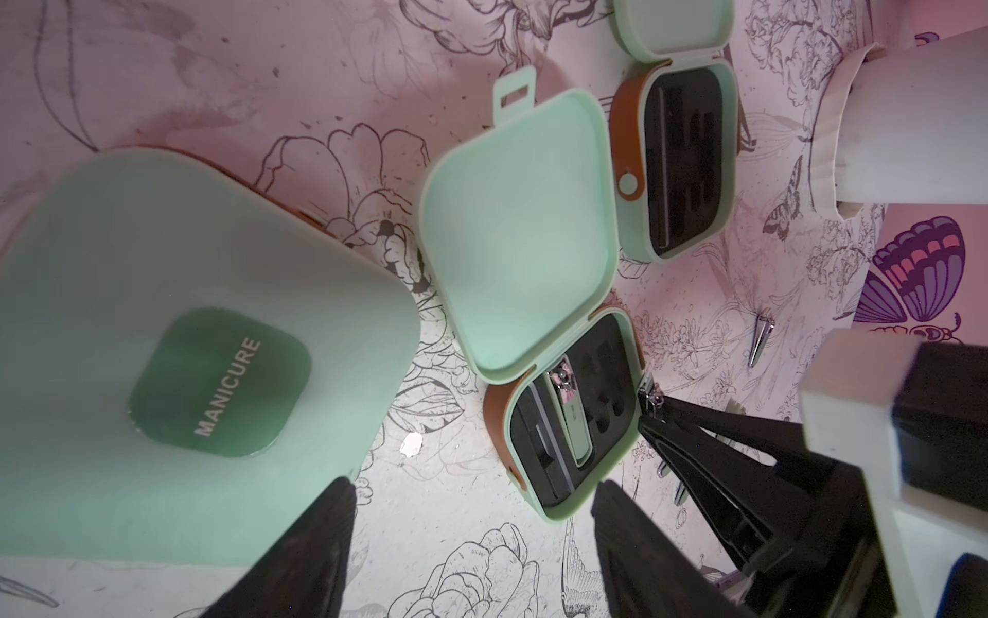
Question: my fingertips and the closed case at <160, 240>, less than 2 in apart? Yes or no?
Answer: No

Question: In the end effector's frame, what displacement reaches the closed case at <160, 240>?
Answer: Left: 3.3 in / up: 2.4 in / forward: 1.0 in

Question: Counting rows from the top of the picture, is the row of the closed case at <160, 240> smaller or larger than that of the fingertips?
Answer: Smaller

